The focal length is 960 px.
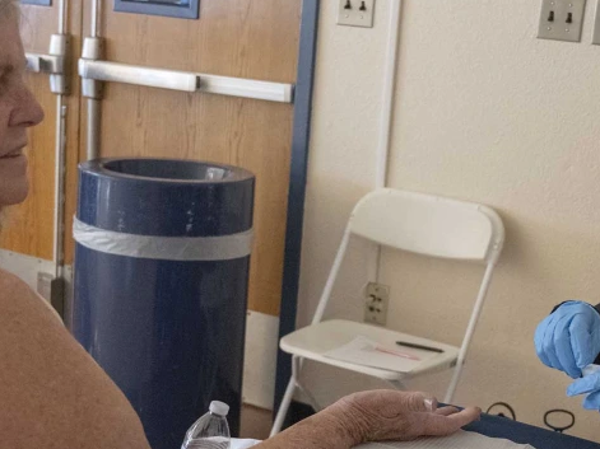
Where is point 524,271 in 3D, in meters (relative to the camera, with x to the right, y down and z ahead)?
(0.64, 0.13, 2.68)

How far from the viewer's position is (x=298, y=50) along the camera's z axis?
303 cm

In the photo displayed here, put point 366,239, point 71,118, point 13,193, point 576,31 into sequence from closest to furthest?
1. point 13,193
2. point 576,31
3. point 366,239
4. point 71,118

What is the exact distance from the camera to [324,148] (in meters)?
3.00

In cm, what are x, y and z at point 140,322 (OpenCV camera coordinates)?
(-42, 26, 263)

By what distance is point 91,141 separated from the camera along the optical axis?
358 centimetres

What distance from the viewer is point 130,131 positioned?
11.4 feet

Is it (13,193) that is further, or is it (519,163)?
(519,163)

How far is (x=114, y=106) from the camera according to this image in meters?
3.52

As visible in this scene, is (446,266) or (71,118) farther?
(71,118)

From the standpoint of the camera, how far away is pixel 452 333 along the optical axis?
2.82 m

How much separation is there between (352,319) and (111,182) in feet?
2.91

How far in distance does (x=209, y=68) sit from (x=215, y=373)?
1085mm

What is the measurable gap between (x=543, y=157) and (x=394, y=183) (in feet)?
1.58

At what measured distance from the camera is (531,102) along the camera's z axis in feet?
8.52

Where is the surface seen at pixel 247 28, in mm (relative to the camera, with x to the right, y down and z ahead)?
(-162, -630, 3139)

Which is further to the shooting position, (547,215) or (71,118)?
(71,118)

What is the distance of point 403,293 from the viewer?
2.91 metres

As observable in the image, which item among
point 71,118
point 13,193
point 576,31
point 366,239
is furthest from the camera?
point 71,118

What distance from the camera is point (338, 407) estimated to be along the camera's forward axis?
4.03 ft

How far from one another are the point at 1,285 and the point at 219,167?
1980mm

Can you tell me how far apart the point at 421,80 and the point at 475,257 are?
21.5 inches

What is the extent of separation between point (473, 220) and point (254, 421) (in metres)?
1.07
